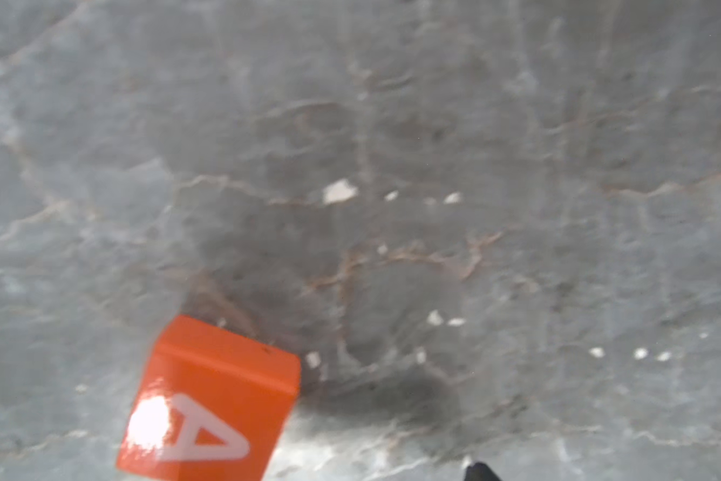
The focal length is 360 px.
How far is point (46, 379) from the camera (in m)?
0.083
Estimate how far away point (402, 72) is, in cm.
7.5
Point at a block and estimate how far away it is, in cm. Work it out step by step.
Pixel: (218, 393)
Endpoints: (139, 387), (278, 437)
Size in the image = √((278 − 139)² + (437 − 387)²) = 148 px
True size ≈ 2.9 cm
Depth = focal length × true size ÷ size in the image = 360 × 2.9 ÷ 148 = 7.1 cm
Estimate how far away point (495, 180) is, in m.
0.083
